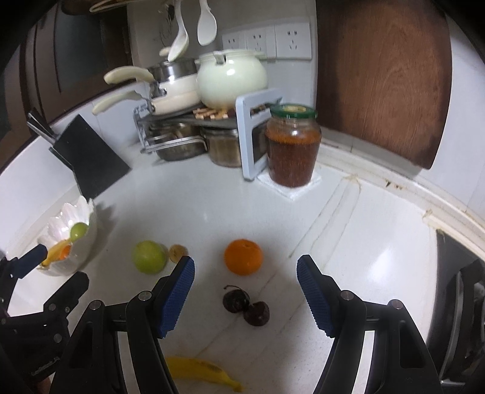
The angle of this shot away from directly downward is 50°.
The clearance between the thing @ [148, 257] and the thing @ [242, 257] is 0.085 m.
